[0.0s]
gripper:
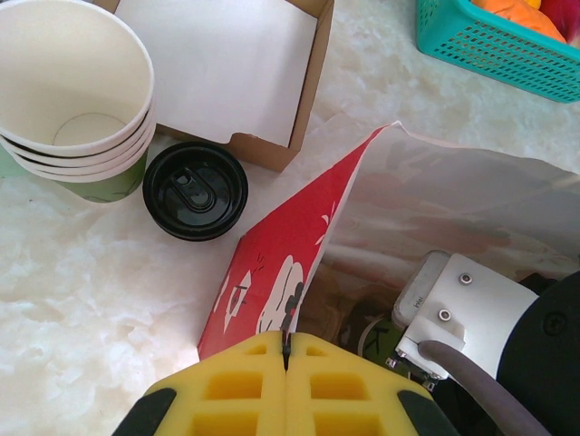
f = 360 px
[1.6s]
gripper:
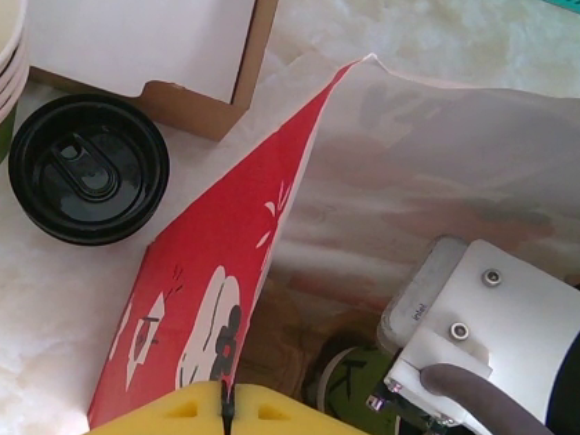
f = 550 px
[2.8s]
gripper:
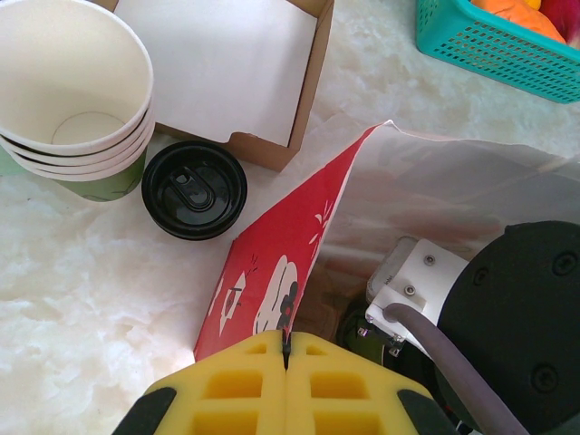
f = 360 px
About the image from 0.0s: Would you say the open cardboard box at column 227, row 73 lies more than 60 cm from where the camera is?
no
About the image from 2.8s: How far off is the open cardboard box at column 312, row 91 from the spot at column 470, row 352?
I get 30.5 cm.
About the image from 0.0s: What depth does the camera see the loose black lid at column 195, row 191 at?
About 32.7 cm.
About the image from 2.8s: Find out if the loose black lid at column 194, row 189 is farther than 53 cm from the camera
no
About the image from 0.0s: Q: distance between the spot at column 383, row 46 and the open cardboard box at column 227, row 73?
Around 22.2 cm, point to point.
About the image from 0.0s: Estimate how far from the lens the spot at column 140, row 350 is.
That's 30.3 cm.
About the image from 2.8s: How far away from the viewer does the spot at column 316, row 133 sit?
It's about 40.3 cm away.
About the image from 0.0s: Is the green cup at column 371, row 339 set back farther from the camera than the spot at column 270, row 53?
no
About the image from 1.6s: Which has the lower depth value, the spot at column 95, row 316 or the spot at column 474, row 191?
The spot at column 474, row 191, by the look of it.
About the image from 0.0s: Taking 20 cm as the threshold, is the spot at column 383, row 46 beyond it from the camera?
yes
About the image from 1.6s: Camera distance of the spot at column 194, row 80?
Estimated at 36.6 cm.
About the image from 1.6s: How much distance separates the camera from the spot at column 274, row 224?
Looks like 9.9 cm.
